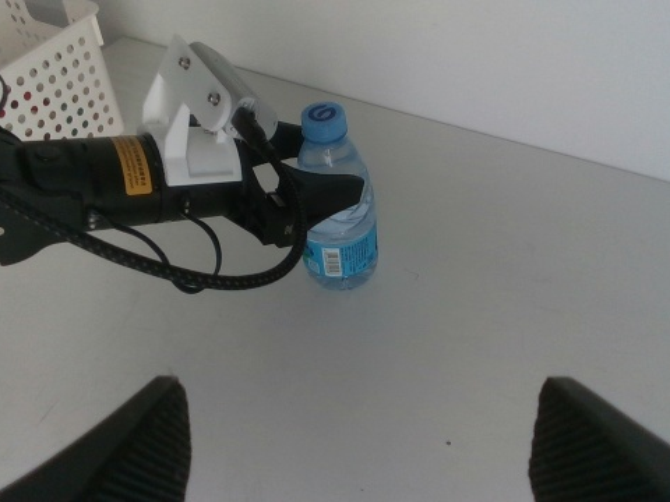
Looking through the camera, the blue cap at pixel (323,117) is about 0.439 m away.
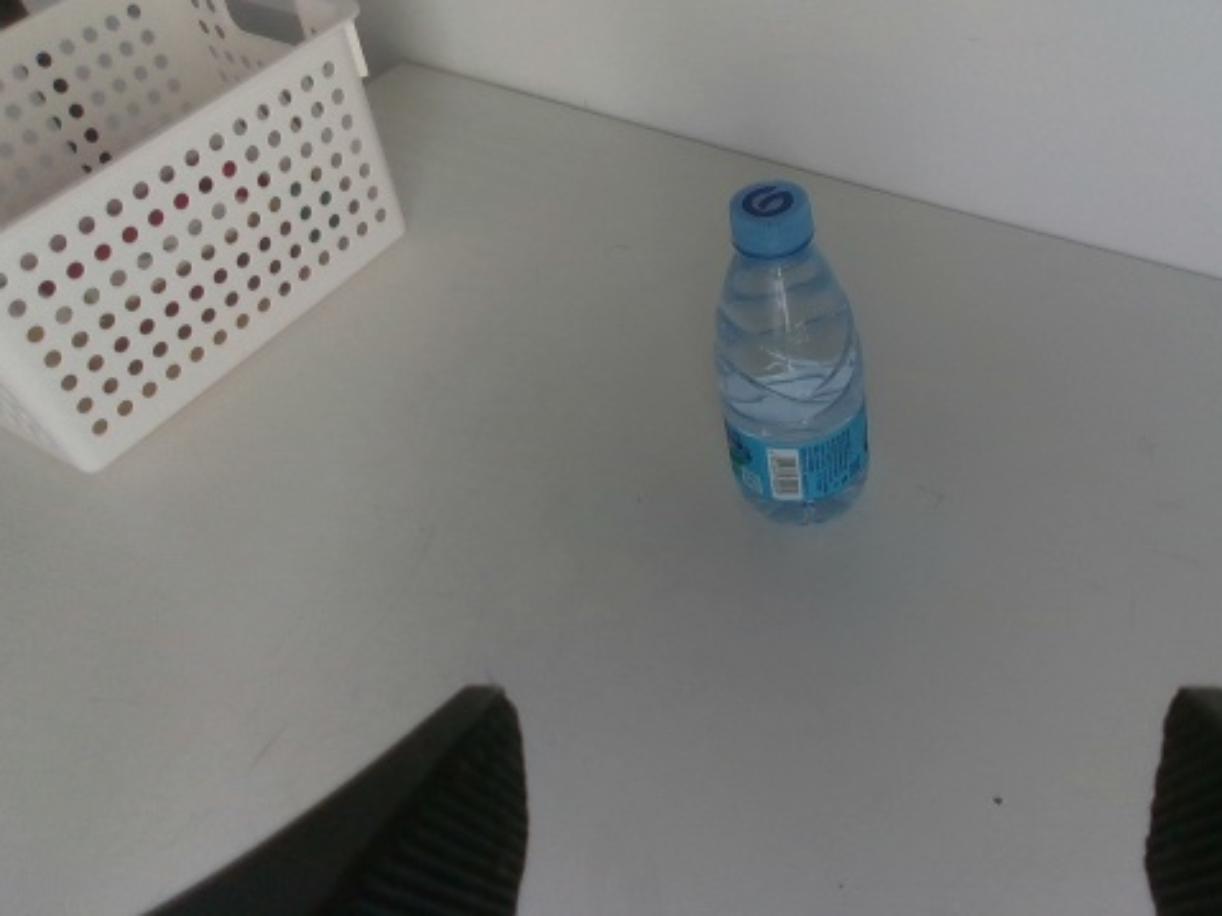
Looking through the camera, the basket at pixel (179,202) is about 0.570 m away.
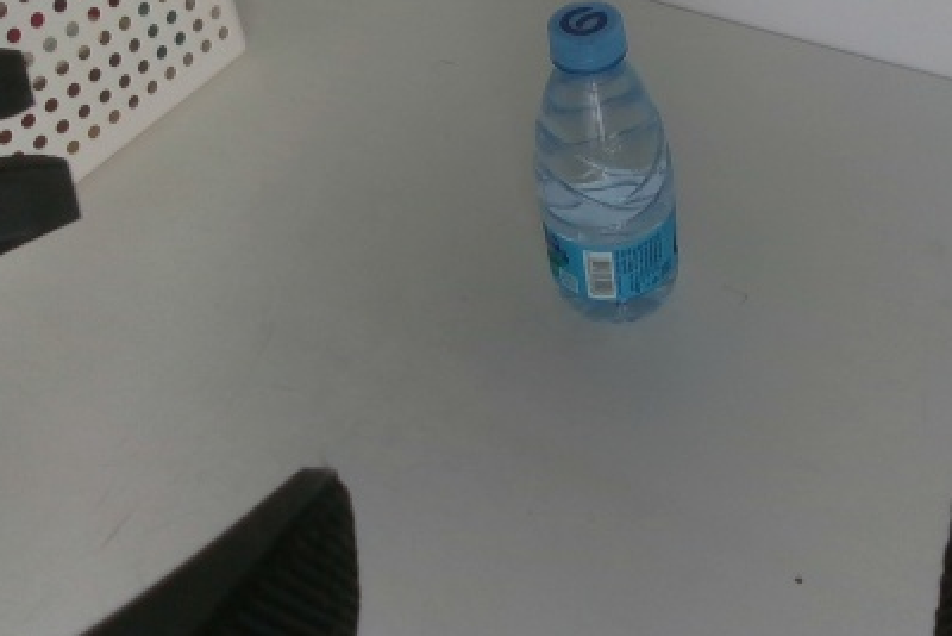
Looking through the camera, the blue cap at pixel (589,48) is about 0.428 m away.
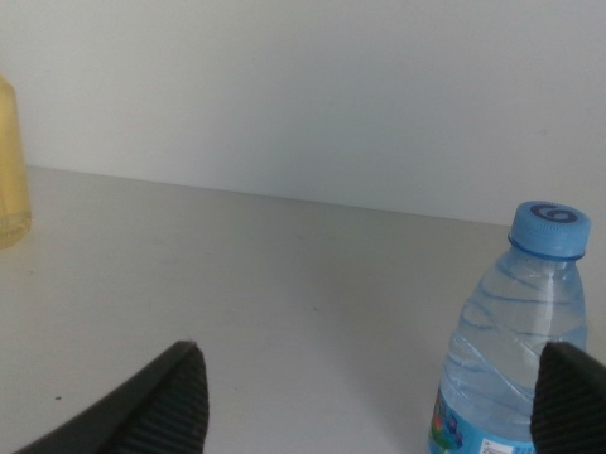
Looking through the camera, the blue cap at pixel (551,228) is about 0.231 m away.
